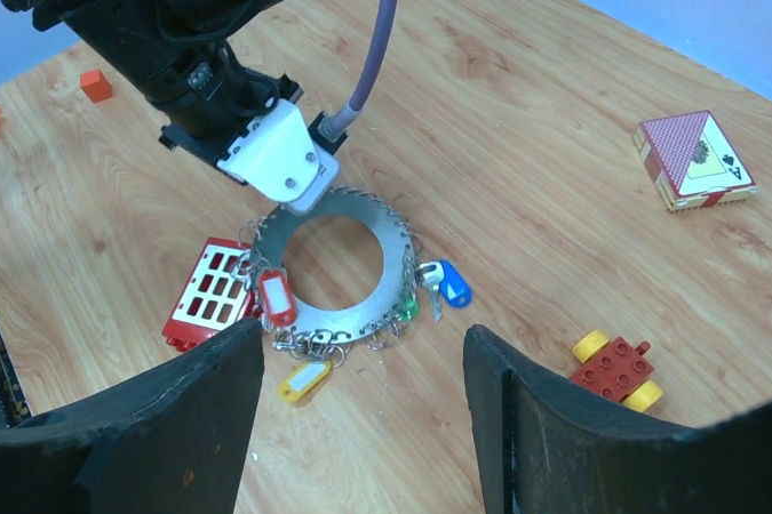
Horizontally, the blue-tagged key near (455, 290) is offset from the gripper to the right.
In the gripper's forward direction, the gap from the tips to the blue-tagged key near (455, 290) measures 16.2 cm.
